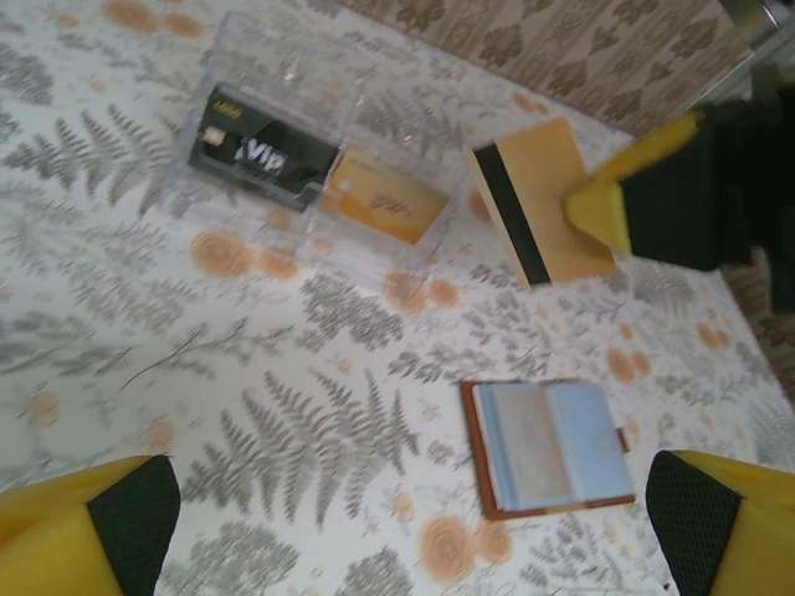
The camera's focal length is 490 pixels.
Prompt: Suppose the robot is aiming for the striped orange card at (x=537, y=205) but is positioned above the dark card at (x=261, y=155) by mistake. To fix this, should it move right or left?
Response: right

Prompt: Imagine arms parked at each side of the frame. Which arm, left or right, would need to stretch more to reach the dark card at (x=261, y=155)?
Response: right

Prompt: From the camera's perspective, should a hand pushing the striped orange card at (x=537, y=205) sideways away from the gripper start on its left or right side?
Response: left

